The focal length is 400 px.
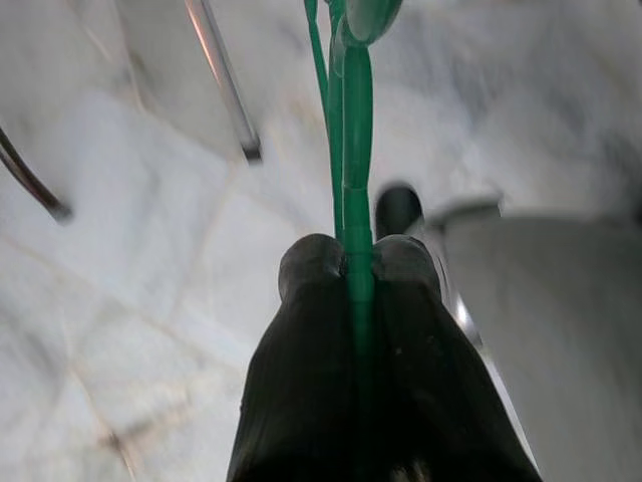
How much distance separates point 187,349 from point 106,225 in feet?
0.764

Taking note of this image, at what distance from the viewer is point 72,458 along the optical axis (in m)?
0.684

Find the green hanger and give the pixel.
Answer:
(351, 151)

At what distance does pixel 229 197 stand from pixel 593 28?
1.827 feet

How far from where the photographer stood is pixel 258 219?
60.7 cm

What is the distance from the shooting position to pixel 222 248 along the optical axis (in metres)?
0.618

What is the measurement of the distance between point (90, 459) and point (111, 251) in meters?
0.361

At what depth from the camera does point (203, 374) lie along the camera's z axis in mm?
644

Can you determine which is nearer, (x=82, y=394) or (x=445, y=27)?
(x=445, y=27)

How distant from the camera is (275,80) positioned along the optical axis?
0.574 m

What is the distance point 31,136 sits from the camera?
0.614 meters

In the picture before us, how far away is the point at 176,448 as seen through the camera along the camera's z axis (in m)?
0.662

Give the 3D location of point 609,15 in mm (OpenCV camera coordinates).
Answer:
(383, -308, 542)

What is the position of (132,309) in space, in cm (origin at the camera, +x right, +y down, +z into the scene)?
(-30.6, 10.5, 64.2)

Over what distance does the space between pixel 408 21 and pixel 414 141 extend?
0.534 feet

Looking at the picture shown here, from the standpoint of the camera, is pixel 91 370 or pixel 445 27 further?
pixel 91 370

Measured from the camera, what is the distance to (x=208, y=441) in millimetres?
656
